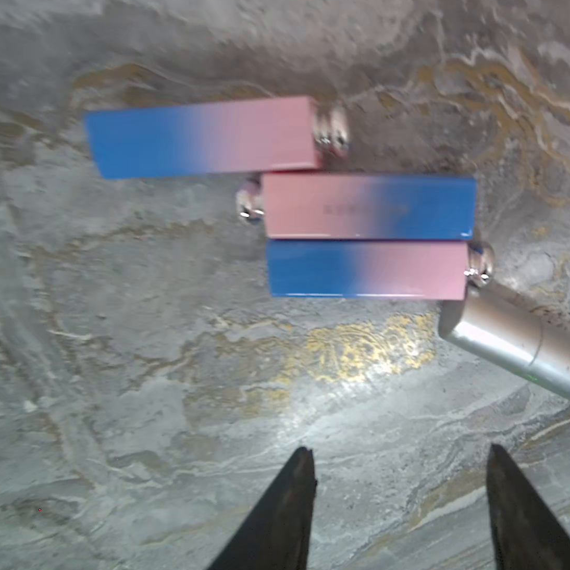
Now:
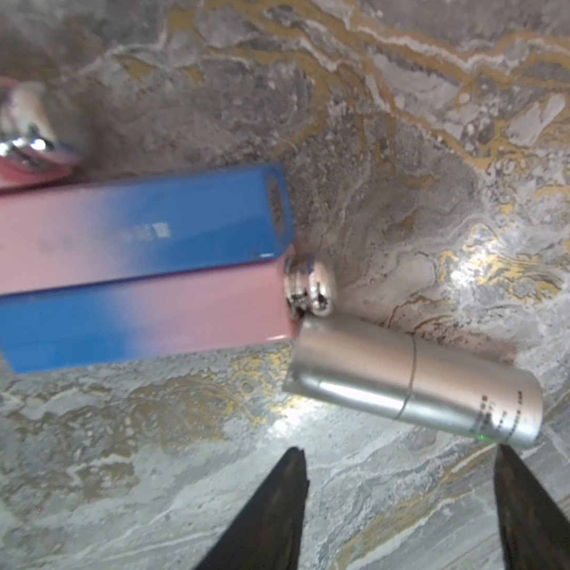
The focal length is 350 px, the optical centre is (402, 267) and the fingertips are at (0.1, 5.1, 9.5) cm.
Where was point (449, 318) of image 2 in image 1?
[556, 307]
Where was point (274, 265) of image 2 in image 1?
[466, 245]
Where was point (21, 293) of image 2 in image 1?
[297, 238]
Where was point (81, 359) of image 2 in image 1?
[317, 290]
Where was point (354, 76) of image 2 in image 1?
[527, 124]
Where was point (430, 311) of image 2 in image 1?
[543, 300]
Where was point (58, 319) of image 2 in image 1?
[314, 260]
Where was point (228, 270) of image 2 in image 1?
[435, 243]
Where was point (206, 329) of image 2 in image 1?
[407, 282]
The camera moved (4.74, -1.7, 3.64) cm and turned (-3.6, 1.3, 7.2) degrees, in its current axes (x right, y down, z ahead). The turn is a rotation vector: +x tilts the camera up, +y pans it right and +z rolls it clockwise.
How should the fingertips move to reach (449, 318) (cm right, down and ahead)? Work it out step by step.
In image 1: (556, 307)
Lens distortion: small
With the camera's turn undone = (556, 307) rotated by (3.6, -1.3, -7.2) degrees = (548, 266)
Parallax in x = 548 − 449 = 99 px
Pixels from centre = 548 − 402 = 146 px
Depth = (focal length × move right − pixels from centre × move ahead) / parallax = (350 × 4.74 − 146 × 3.64) / 99 = (1659 − 531.44) / 99 = 1127.56 / 99 = 11.4 cm
Right of the camera ≈ 1.5 cm
Down from the camera ≈ 1.5 cm
From the fingertips = (right, down, depth) − fingertips = (1.5, 1.5, 11.4) − (0.1, 5.1, 9.5) = (1.4, -3.6, 1.9) cm
Is that point where the fingertips would close? no
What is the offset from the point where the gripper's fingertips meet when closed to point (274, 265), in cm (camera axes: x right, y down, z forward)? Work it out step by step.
In image 1: (466, 245)
Lens distortion: small
With the camera's turn undone = (466, 245) rotated by (3.6, -1.3, -7.2) degrees = (454, 216)
Parallax in x = 454 − 274 = 180 px
Pixels from centre = 454 − 402 = 52 px
Depth = (focal length × move right − pixels from centre × move ahead) / parallax = (350 × 4.74 − 52 × 3.64) / 180 = (1659 − 189.28) / 180 = 1469.72 / 180 = 8.2 cm
Right of the camera = (x − centre x) × depth / focal length = (274 − 402) × 8.2 / 350 = -3.0 cm
Down from the camera = (y − centre y) × depth / focal length = (265 − 267) × 8.2 / 350 = 0.0 cm
From the fingertips = (right, down, depth) − fingertips = (-3.0, 0.0, 8.2) − (0.1, 5.1, 9.5) = (-3.1, -5.1, -1.3) cm
Is that point where the fingertips would close? no
